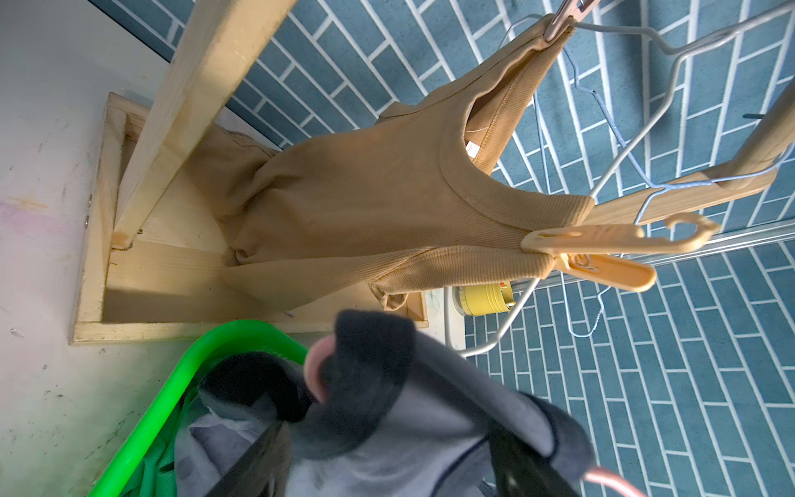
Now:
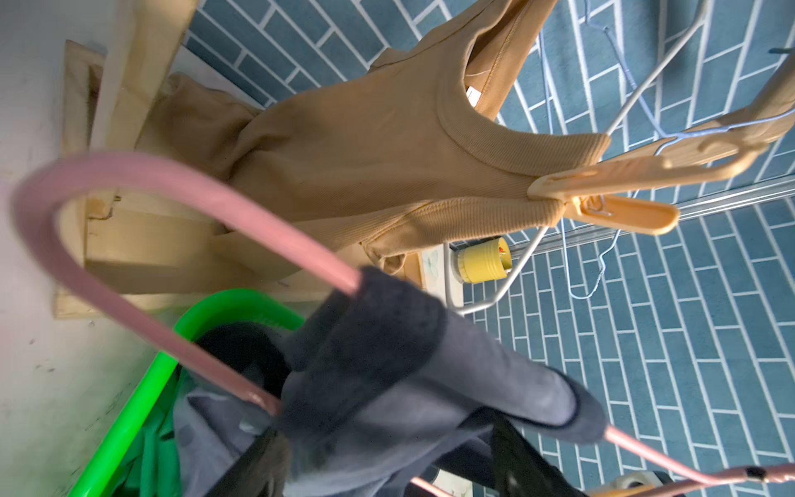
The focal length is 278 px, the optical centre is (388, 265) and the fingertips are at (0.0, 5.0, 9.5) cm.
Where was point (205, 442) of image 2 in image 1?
[203, 476]
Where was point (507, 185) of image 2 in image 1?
[503, 236]
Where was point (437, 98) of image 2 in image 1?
[439, 151]
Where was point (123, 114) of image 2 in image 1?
[159, 166]
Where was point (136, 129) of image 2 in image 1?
[168, 177]
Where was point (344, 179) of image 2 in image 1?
[352, 220]
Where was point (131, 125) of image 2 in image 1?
[165, 174]
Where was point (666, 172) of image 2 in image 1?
[638, 241]
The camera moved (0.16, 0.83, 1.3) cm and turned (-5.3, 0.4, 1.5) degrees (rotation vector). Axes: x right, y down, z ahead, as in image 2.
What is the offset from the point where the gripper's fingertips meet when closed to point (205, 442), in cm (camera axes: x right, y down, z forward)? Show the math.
Match in image 1: (203, 476)
Lens distortion: small, but non-square pixels can throw off triangulation
Depth by eye ≈ 24.7 cm
Right of the camera ≈ -16.3 cm
Down from the camera ≈ 14.6 cm
Offset = (right, down, depth) - fingertips = (-16.3, 14.6, 24.7) - (0.0, 5.0, 9.5) = (-16.3, 9.6, 15.2) cm
Between the fingers? no
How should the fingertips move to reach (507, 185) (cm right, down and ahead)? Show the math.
Match in image 1: (503, 236)
Lens distortion: small, but non-square pixels can throw off triangulation
Depth by eye ≈ 16.1 cm
Right of the camera ≈ 6.9 cm
Down from the camera ≈ -4.4 cm
Offset = (right, down, depth) - fingertips = (6.9, -4.4, 16.1) - (0.0, 5.0, 9.5) = (6.9, -9.4, 6.6) cm
Between the fingers? no
